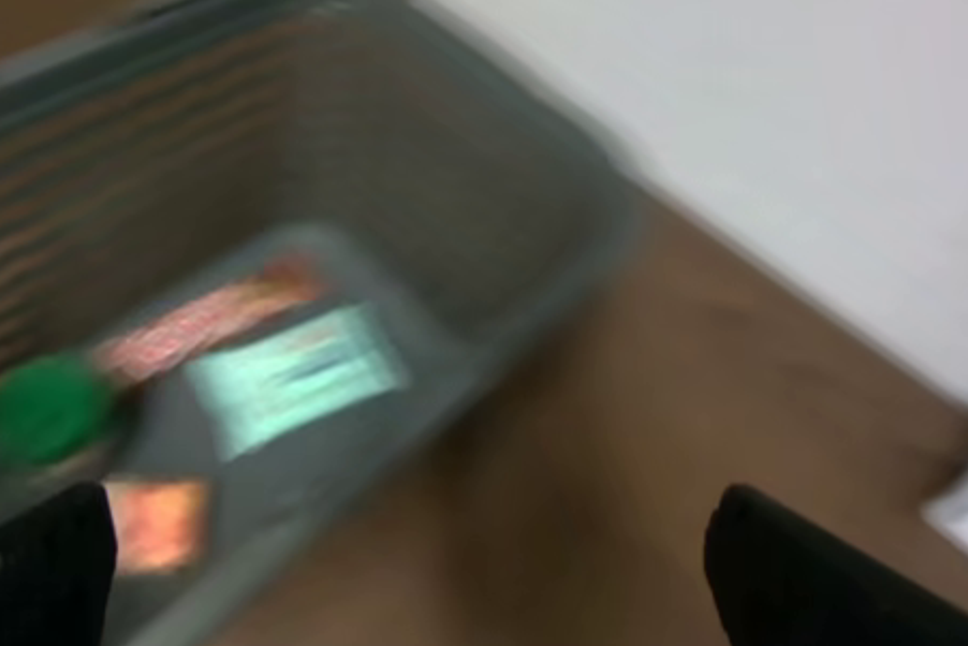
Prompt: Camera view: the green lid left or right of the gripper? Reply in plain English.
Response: The lateral correction needed for the green lid is to the left.

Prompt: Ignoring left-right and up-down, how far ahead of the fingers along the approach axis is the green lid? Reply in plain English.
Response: In the pointing direction, the distance still to close between the jaws and the green lid is 29.1cm.

